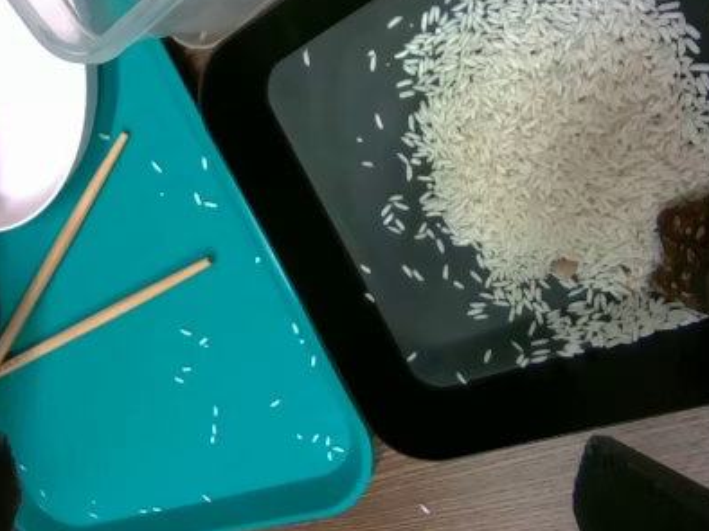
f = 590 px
Prompt: 0.1 m forward along the gripper axis — would that still leave it short of the chopstick at pixel x=85, y=206? Yes or no?
Response: Yes.

Prompt: I need to center on the chopstick at pixel x=85, y=206. Shift left or right?
Response: left

Prompt: The teal tray at pixel x=132, y=485: nearer than 0.6 m to the end effector's fingertips? Yes or no?
Response: Yes.

